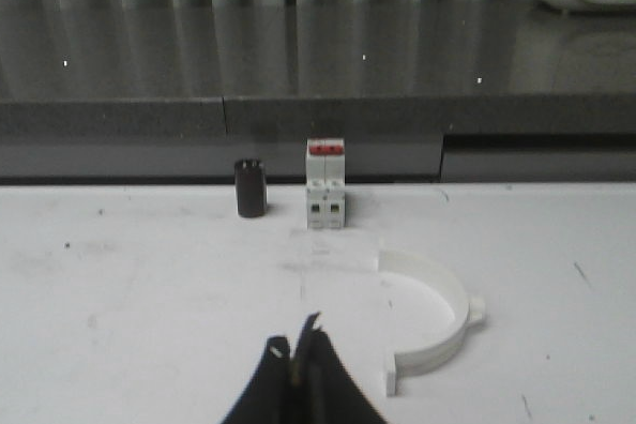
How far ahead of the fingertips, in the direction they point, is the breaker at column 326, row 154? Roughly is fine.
Approx. 15 in.
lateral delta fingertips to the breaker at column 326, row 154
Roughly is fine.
Right: 1 in.
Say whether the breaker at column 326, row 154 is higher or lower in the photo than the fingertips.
Higher.
